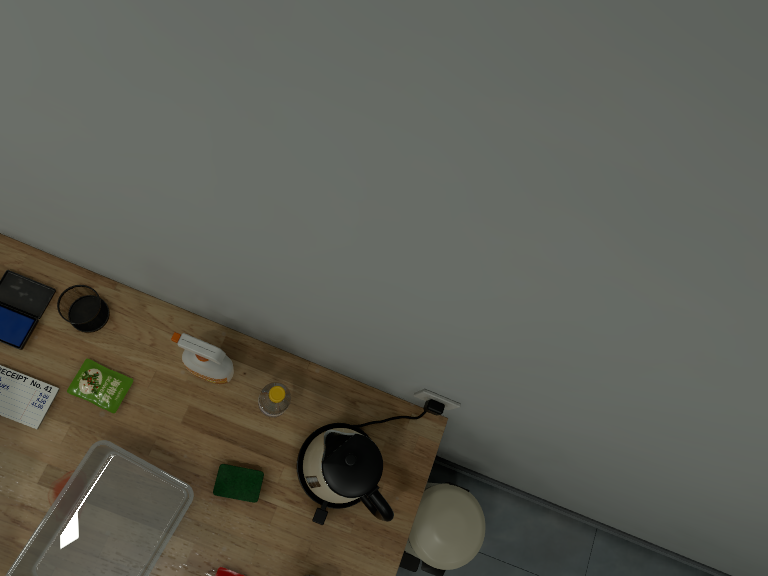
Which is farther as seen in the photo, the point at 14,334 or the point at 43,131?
the point at 14,334

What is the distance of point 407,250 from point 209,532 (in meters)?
0.936

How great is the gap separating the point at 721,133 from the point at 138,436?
4.218 ft

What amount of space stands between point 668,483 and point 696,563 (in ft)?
4.529

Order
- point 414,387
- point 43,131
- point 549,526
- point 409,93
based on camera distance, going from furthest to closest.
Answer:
point 549,526 > point 414,387 > point 43,131 > point 409,93

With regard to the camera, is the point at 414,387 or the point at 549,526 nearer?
the point at 414,387

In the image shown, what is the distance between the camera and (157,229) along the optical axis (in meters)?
0.958

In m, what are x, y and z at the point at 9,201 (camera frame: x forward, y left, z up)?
(1.129, 0.653, 0.151)

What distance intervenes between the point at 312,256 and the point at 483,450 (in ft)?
3.764

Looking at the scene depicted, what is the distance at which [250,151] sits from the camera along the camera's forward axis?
1.998 feet

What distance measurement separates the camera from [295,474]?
1.408 meters

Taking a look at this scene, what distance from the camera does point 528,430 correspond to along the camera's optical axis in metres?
1.324

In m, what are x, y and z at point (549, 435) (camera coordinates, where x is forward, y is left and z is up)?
(1.295, -0.331, -0.295)

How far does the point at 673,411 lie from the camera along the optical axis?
86.8 cm

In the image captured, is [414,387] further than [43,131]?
Yes

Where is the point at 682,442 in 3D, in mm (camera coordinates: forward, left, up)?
(991, -457, -237)

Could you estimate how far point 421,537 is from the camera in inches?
76.57

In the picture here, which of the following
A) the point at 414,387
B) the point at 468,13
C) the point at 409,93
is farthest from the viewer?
the point at 414,387

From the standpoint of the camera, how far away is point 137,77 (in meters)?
0.557

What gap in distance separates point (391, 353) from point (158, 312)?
23.48 inches

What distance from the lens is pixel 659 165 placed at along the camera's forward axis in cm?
41.5

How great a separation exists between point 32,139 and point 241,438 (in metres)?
0.803

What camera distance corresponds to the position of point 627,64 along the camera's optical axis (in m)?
0.348
